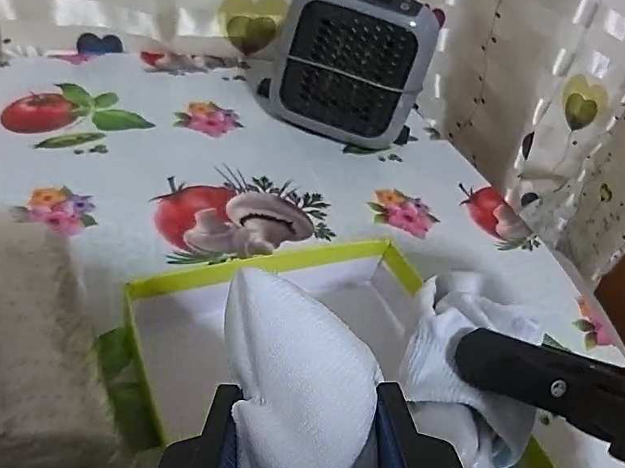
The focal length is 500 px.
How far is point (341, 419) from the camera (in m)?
0.102
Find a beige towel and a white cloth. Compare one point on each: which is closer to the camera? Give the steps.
Beige towel: pixel (6, 398), depth ≈ 13.3 cm
White cloth: pixel (307, 445), depth ≈ 9.9 cm
Comparison: 9.9 < 13.3
Closer: white cloth
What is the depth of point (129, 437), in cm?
19.9
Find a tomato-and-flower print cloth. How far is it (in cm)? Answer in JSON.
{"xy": [154, 171], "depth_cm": 32.9}
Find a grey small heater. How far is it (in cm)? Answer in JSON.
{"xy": [356, 44], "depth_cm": 35.3}
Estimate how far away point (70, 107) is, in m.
0.363
